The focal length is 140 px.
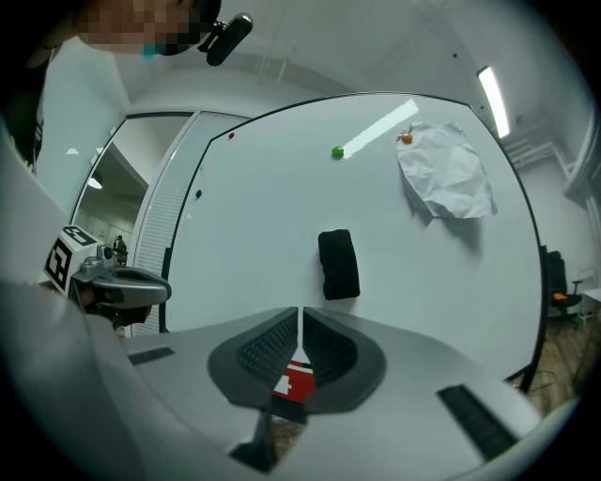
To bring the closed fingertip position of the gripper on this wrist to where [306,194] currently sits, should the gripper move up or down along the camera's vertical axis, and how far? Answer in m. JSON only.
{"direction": "up", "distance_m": 0.148}

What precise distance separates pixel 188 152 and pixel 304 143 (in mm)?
1001

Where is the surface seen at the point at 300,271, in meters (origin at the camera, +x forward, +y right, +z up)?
(0.264, 0.002, -0.063)

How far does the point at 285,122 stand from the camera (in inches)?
16.39

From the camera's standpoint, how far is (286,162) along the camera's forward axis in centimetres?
35.3

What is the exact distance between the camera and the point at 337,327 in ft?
0.239

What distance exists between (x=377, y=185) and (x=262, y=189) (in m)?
0.274

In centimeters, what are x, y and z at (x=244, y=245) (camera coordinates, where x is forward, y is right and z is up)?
(32.2, -12.9, -1.9)

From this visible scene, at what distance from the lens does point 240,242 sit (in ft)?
1.077

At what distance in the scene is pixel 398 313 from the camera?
18.8cm

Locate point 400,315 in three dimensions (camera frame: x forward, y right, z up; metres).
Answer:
(0.186, 0.167, -0.128)

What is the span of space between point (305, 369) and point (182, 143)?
1446mm

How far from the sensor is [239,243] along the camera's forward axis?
329 millimetres

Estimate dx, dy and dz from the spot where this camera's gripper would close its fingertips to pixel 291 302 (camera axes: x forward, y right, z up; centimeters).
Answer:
(14.5, -0.7, -6.8)

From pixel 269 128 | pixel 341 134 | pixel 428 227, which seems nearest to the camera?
pixel 428 227

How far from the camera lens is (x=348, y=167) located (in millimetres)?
288

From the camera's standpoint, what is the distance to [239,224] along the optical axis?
34.5 cm

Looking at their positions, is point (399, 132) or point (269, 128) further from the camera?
point (269, 128)

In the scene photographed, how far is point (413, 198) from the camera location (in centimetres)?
22.3

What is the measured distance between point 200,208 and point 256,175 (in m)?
0.244

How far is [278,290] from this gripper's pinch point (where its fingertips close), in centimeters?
17.1

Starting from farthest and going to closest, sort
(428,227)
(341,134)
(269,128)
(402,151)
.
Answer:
(269,128)
(341,134)
(402,151)
(428,227)

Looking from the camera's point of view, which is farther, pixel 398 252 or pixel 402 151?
pixel 402 151

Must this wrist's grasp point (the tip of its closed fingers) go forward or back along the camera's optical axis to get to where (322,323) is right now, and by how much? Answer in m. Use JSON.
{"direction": "back", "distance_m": 0.028}

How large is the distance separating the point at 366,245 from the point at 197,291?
1.454ft

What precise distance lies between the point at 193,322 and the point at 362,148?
64.6cm
